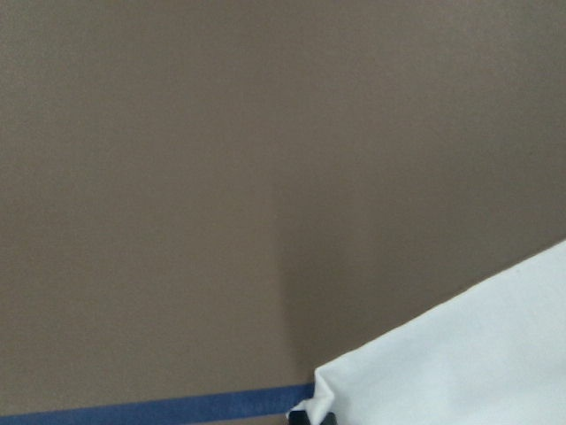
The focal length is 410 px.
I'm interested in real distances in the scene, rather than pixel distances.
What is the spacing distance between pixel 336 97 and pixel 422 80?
0.03 m

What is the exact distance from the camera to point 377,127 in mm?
156

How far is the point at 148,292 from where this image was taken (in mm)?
152

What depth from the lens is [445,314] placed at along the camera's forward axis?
15.4cm

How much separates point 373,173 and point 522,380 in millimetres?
95

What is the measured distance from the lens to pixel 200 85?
154mm

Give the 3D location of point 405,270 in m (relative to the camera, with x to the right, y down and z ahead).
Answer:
(0.046, 0.021, 0.155)

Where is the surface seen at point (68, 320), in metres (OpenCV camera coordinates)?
(-0.079, 0.039, 0.150)

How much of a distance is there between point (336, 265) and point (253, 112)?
6.5 cm

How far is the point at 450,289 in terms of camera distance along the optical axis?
0.16 meters

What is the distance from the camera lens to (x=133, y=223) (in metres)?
0.15

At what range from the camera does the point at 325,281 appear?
15.4cm

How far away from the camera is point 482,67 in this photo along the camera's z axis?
0.518 feet

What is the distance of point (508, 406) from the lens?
153 millimetres

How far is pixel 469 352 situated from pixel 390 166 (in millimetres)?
76

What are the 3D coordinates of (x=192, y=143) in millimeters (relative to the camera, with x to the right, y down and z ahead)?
(-34, -26, 153)

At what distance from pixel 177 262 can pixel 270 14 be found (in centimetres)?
9.9
